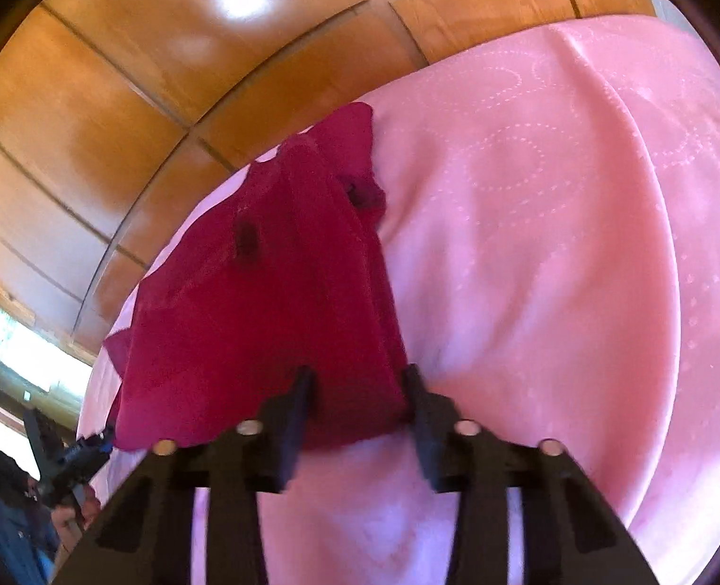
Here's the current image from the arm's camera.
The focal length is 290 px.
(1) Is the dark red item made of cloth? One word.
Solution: Yes
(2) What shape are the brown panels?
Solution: roughly rectangular
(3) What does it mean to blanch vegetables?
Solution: boil briefly, then cool quickly
(4) 200 mm — is pixel column 298, row 424 closer than that to the camera?
Solution: yes
(5) How far away does the pink sheet located at column 544, row 250 sit from the point where this was shot? Answer in a sentence.
Solution: The range from the camera to the pink sheet located at column 544, row 250 is 123 mm.
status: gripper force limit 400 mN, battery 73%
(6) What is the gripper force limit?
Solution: 400 mN
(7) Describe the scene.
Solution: A folded dark red cloth lies on a pink sheet with stitched patterns, in front of brown panels. Black gripper jaws reach in from the bottom edge. At the lower left, a hand and another black device are partly visible near a bright area.
